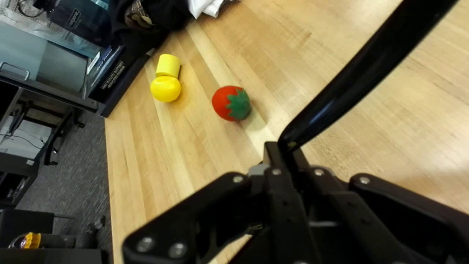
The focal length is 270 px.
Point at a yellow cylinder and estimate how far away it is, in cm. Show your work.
Position in the image: (168, 66)
Opposite edges: (157, 65), (180, 67)
Apparent size = √((180 − 157)² + (67 − 65)²) = 23 px
Physical size ≈ 3.9 cm
Depth = focal length × physical size / apparent size = 270 × 3.9 / 23 = 45.8 cm
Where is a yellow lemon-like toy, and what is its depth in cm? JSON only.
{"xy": [165, 89], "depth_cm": 42.8}
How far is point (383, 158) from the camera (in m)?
0.218
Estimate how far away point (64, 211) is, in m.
3.310
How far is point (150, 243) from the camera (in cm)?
8.2
